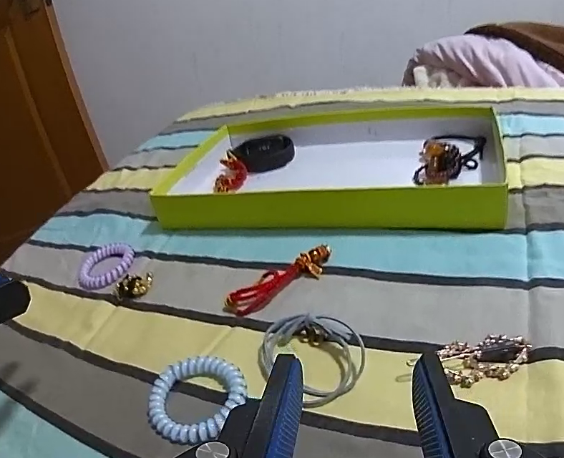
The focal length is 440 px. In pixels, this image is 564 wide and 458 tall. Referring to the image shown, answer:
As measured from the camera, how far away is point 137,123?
58.12 inches

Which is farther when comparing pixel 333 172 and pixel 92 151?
pixel 92 151

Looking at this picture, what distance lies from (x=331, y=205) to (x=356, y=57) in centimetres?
125.8

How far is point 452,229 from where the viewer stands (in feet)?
0.914

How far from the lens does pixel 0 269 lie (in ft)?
1.347

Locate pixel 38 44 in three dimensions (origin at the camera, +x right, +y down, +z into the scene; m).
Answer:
(-0.659, -0.486, 0.962)

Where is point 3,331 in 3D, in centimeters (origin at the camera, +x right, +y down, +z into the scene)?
(-24.1, 8.0, 31.4)

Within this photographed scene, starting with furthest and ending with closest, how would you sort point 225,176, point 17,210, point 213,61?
point 213,61 > point 17,210 > point 225,176

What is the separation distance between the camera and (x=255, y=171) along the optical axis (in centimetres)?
41.1

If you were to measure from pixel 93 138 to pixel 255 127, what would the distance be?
33.31 inches

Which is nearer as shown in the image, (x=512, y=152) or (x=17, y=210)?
(x=512, y=152)

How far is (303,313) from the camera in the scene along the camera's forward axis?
243mm

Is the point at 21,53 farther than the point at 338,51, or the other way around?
the point at 338,51

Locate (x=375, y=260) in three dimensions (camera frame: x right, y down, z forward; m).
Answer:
(0.058, 0.019, 0.272)

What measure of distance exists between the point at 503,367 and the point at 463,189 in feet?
0.390

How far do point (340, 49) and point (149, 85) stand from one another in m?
0.654

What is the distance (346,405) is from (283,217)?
0.524 ft

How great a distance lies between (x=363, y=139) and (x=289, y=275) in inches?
7.97

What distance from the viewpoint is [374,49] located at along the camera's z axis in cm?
138.8

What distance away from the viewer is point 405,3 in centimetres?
130.3

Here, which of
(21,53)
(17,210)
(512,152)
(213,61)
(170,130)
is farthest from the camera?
(213,61)

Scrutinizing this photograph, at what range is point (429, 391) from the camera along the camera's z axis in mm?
94

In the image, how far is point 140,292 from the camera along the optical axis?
1.008ft
